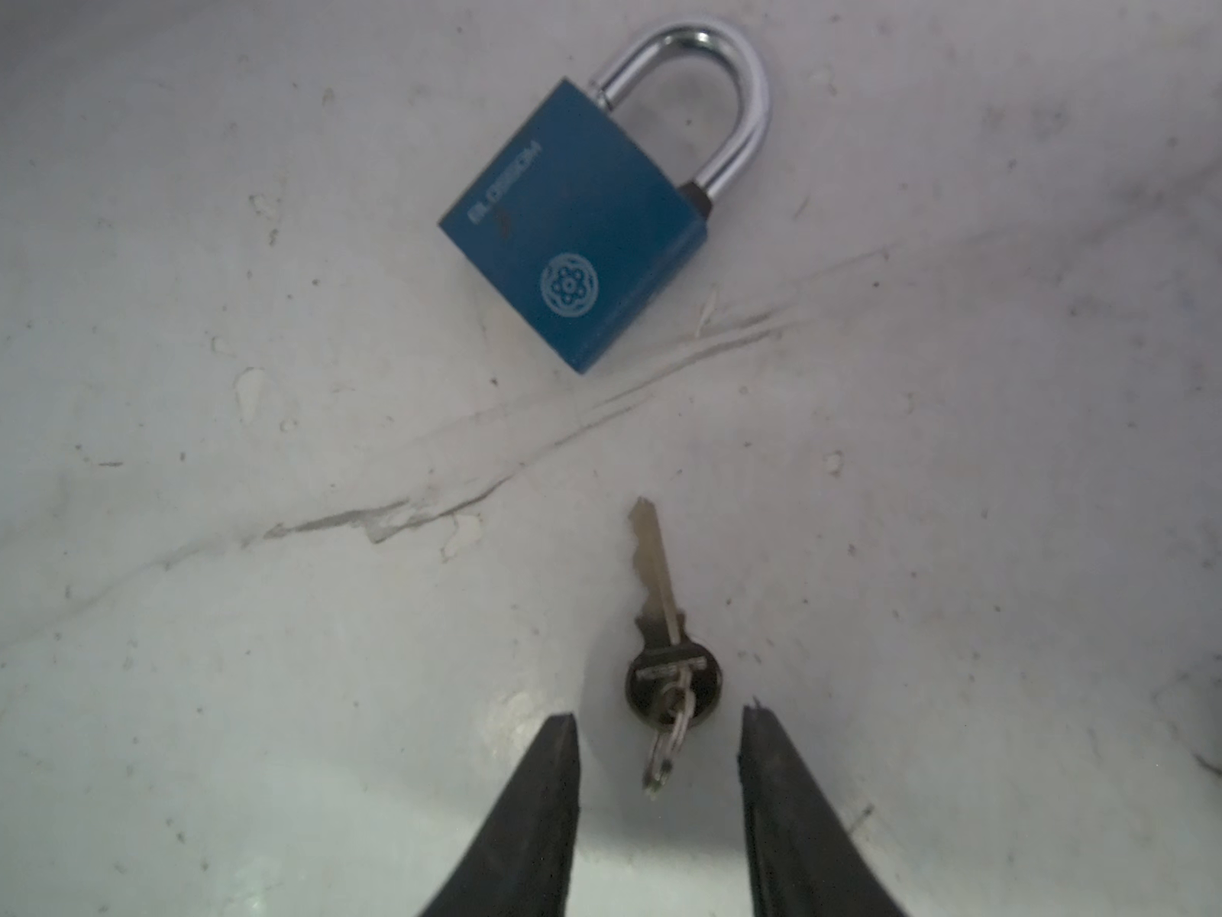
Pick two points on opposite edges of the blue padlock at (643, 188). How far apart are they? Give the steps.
True span ≈ 3.7 cm
Opposite edges: (544, 99), (704, 242)
Span in pixels = sqrt((704 - 544)^2 + (242 - 99)^2) = 215 px
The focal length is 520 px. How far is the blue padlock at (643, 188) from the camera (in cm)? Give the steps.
Distance = focal length * true span / span in pixels = 520 * 3.7 / 215 = 8.9 cm
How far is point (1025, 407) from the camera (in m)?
0.097
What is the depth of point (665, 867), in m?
0.104
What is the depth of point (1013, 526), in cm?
9.8
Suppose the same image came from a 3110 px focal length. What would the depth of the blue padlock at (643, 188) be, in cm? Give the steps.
Distance = focal length * true span / span in pixels = 3110 * 3.7 / 215 = 53.5 cm
